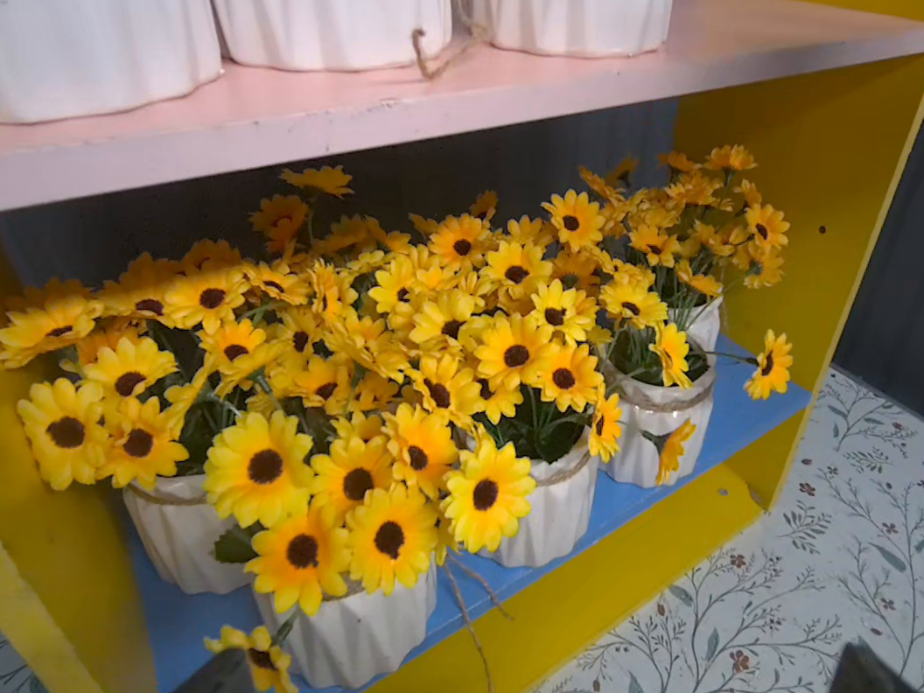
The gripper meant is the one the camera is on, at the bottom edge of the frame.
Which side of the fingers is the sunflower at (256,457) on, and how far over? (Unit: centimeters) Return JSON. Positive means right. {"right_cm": -10.1}
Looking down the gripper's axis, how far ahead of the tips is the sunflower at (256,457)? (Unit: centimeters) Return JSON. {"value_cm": 10.9}
